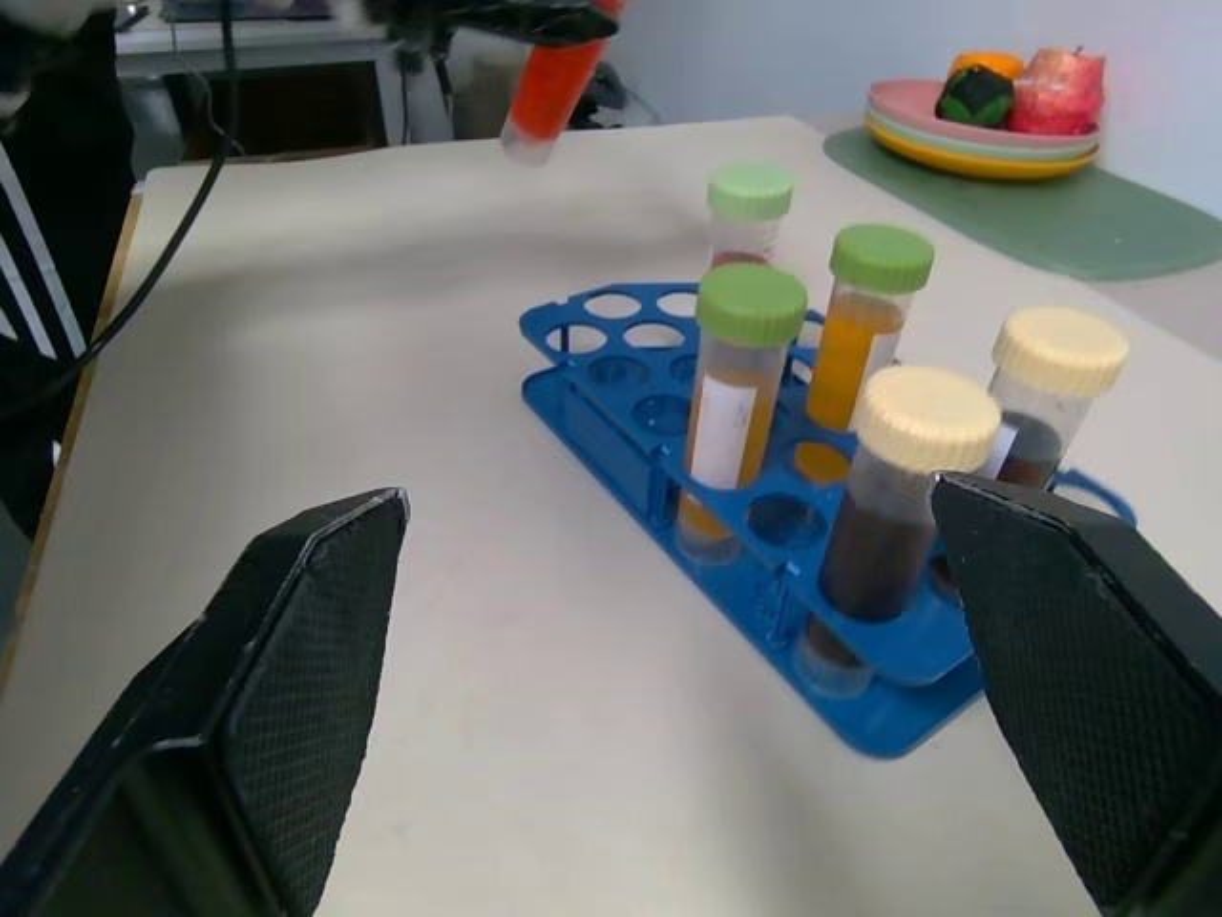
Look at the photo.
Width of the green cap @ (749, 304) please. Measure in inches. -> Maybe 1.3 in.
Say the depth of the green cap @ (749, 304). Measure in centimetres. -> It's roughly 23.2 cm from the lens.
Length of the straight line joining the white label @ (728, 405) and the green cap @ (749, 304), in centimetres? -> I get 3.6 cm.
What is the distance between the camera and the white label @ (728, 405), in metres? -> About 0.253 m.
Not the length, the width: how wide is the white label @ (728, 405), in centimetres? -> 1.6 cm
